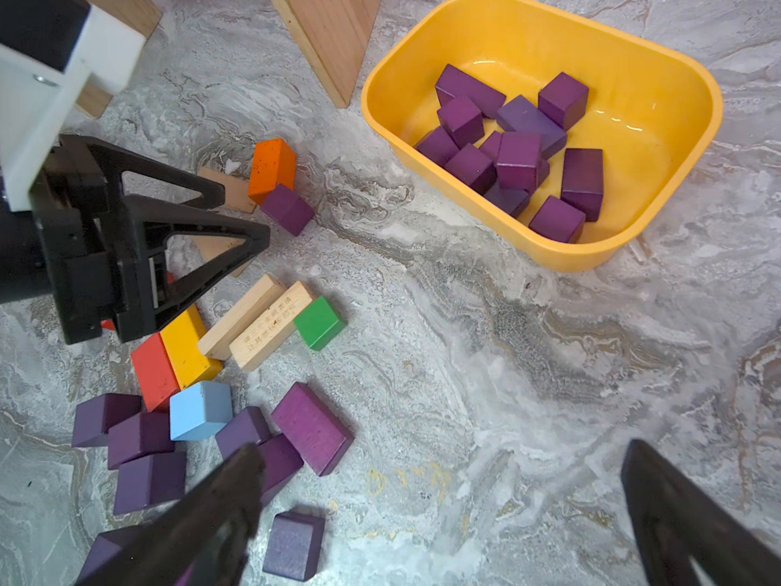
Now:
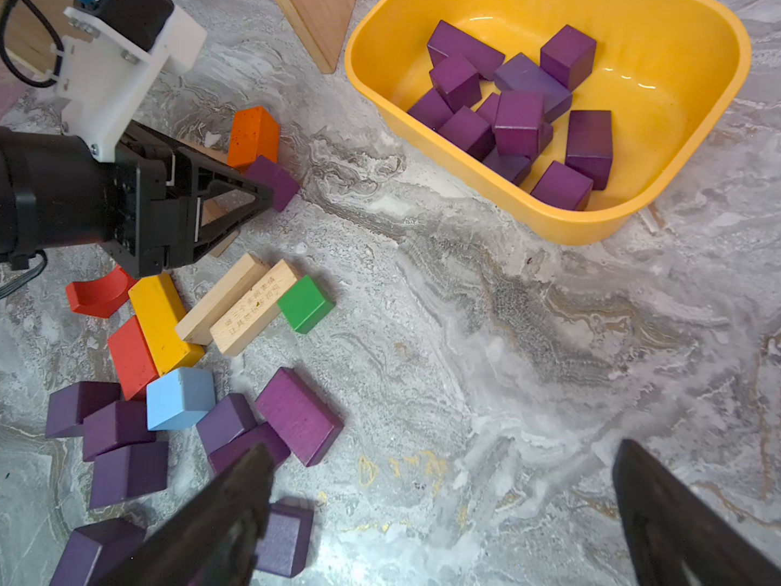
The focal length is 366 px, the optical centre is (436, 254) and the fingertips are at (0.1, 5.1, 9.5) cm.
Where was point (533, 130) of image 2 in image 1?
[531, 168]
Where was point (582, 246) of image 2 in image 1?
[576, 273]
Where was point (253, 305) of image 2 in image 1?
[271, 323]
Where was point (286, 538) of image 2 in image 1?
[300, 544]
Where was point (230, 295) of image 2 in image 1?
[249, 314]
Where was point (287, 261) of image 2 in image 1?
[302, 283]
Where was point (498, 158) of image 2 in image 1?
[499, 191]
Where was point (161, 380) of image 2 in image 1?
[182, 393]
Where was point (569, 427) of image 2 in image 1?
[564, 441]
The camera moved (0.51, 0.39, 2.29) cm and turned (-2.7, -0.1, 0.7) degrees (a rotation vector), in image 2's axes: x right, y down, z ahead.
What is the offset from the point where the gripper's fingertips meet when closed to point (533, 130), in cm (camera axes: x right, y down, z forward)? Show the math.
Match in image 1: (531, 168)
Lens distortion: small, but non-square pixels can throw off triangulation
Depth by eye ≈ 23.8 cm
Right of the camera ≈ 6.3 cm
Down from the camera ≈ -7.5 cm
Offset = (right, down, depth) − fingertips = (6.3, -7.5, 23.8) − (0.1, 5.1, 9.5) = (6.2, -12.6, 14.3) cm
Between the fingers? no
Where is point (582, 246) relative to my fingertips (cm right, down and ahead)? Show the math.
Match in image 1: (576, 273)
Lens distortion: small
With the camera's turn undone = (576, 273) rotated by (2.7, 0.1, -0.7) degrees = (577, 254)
Disparity in y = 254 − 246 = 8 px, too small to triangulate
Depth by eye ≈ 24.3 cm
Right of the camera = (x − centre x) × depth ÷ focal length = (582 − 436) × 24.3 ÷ 366 = 9.7 cm
Down from the camera = (y − centre y) × depth ÷ focal length = (246 − 254) × 24.3 ÷ 366 = -0.5 cm
Offset = (right, down, depth) − fingertips = (9.7, -0.5, 24.3) − (0.1, 5.1, 9.5) = (9.6, -5.6, 14.8) cm
Between the fingers? no
